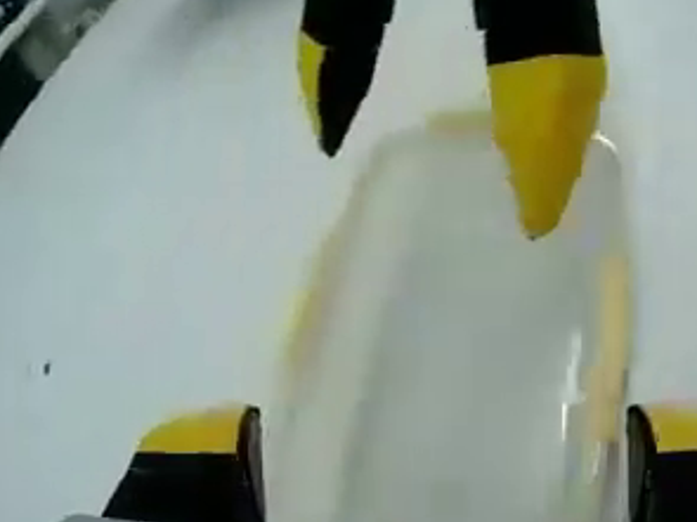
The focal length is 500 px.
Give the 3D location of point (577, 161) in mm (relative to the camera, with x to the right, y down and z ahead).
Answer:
(54, -23, 108)

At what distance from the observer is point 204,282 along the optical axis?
32.8cm

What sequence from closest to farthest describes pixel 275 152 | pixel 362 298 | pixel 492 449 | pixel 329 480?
pixel 492 449, pixel 329 480, pixel 362 298, pixel 275 152

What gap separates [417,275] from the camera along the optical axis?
0.258 metres

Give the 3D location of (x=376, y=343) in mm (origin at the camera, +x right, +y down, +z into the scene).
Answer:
(13, 41, 249)

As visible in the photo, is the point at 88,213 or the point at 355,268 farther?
the point at 88,213

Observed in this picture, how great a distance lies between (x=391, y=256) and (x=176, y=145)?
0.896ft

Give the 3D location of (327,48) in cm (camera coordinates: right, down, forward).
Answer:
(-1.0, -7.6, 17.0)

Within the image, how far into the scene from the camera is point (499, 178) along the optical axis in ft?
0.863

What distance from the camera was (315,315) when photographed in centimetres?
27.5

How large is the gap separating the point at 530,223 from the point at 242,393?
0.205m

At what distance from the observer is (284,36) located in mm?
462

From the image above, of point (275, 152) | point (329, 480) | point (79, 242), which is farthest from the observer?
point (79, 242)

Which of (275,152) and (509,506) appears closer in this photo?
(509,506)

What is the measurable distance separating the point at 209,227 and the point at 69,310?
16.8 cm

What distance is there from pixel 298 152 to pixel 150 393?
0.196 m

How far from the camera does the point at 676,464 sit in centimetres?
7.6

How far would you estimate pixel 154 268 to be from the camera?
0.362 m

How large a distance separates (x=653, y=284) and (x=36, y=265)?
0.547 meters

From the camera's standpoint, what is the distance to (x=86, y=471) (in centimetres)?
29.5

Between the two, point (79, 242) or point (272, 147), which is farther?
point (79, 242)

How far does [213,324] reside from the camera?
0.306 metres

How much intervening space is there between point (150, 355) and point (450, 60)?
11.58 inches
